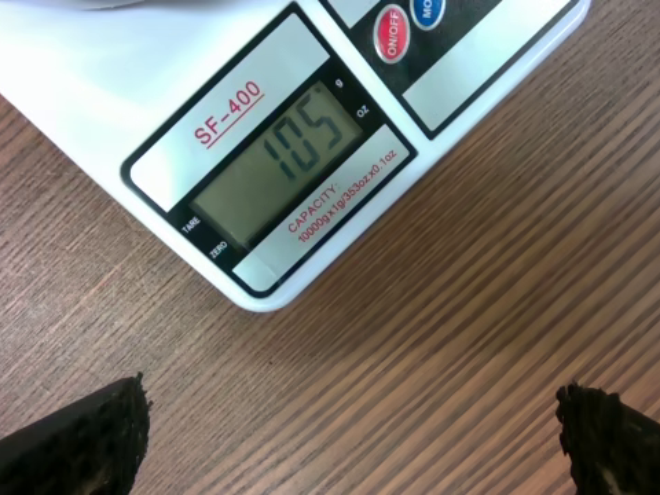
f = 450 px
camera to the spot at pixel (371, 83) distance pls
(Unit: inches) The camera sees the spot at pixel (371, 83) at a depth of 5.1 inches.
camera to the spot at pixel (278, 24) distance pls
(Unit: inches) The camera sees the spot at pixel (278, 24) at a depth of 4.8 inches.
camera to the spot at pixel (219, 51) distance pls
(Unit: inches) The camera sees the spot at pixel (219, 51) at a depth of 4.8 inches.
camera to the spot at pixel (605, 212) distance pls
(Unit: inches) The camera sees the spot at pixel (605, 212) at a depth of 6.3 inches.
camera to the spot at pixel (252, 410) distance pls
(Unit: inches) The camera sees the spot at pixel (252, 410) at a depth of 6.5 inches.
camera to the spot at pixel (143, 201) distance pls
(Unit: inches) The camera sees the spot at pixel (143, 201) at a depth of 5.1 inches.
